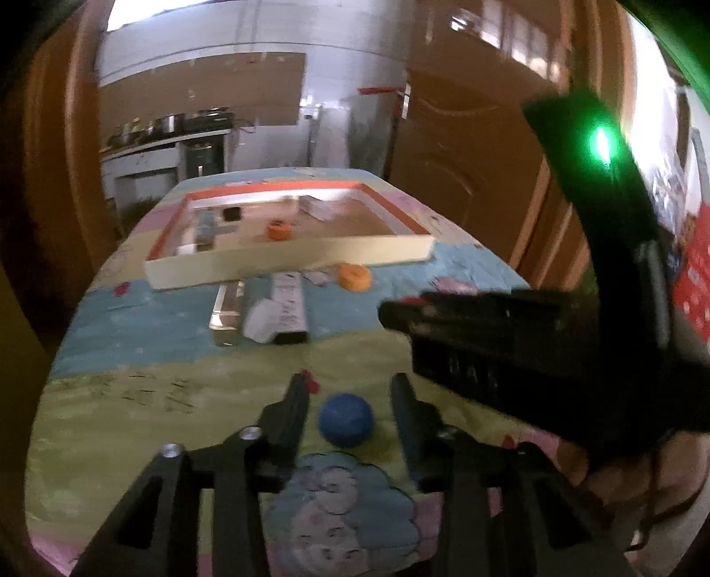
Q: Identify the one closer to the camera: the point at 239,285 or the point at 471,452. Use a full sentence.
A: Comparing the point at 239,285 and the point at 471,452, the smaller distance from the camera belongs to the point at 471,452.
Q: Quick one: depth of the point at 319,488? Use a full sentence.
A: The distance from the camera to the point at 319,488 comes out to 11.5 cm.
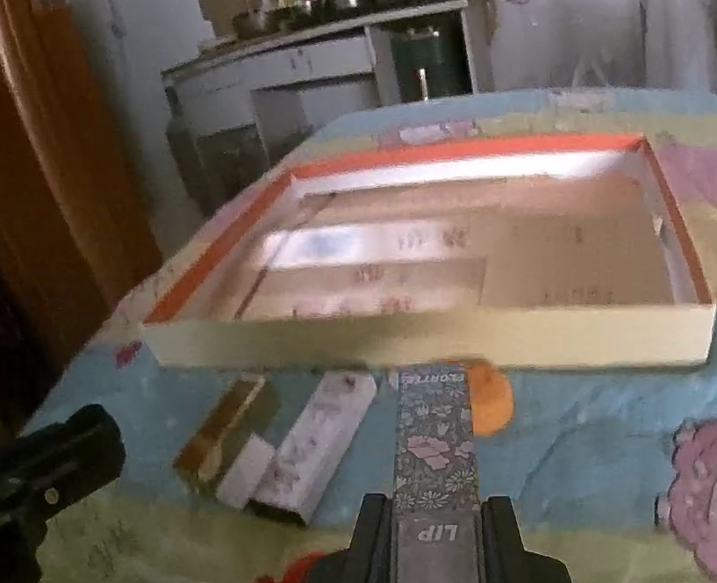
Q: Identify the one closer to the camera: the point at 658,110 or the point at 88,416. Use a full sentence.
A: Comparing the point at 658,110 and the point at 88,416, the smaller distance from the camera belongs to the point at 88,416.
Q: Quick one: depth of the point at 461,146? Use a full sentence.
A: The distance from the camera to the point at 461,146 comes out to 41.7 cm.
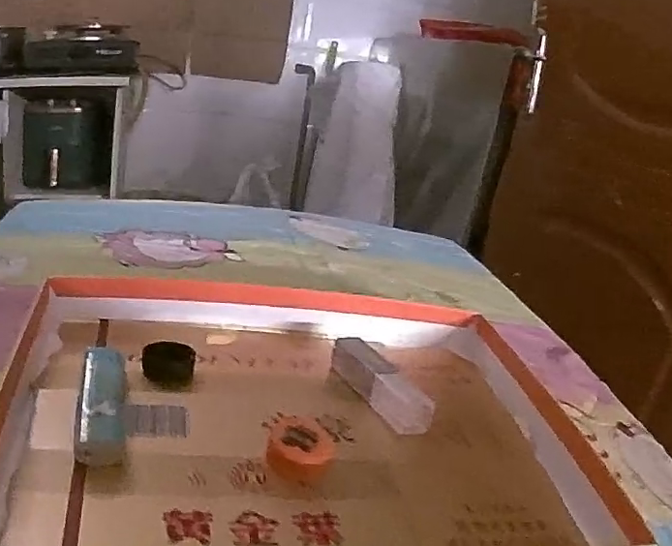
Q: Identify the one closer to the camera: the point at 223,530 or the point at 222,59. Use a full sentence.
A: Comparing the point at 223,530 and the point at 222,59, the smaller distance from the camera belongs to the point at 223,530.
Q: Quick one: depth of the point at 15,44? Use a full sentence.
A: The distance from the camera to the point at 15,44 comes out to 153.7 cm.
